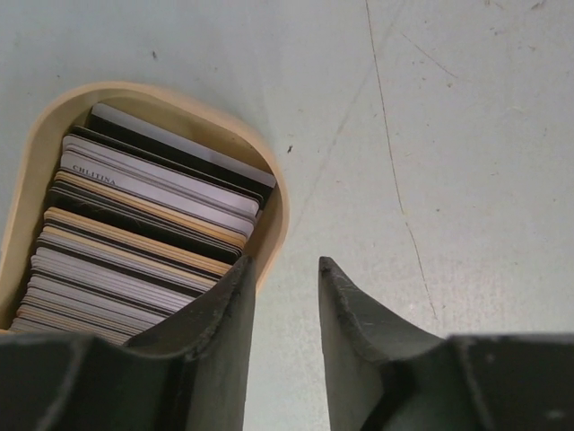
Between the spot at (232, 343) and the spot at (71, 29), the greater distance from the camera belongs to the spot at (71, 29).
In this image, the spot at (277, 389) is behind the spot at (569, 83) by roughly 2 inches.
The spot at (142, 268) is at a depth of 7 inches.
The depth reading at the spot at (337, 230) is 8 inches.
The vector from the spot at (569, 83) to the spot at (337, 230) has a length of 5 inches.
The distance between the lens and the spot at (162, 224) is 7 inches.
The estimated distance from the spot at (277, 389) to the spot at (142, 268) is 5 inches.
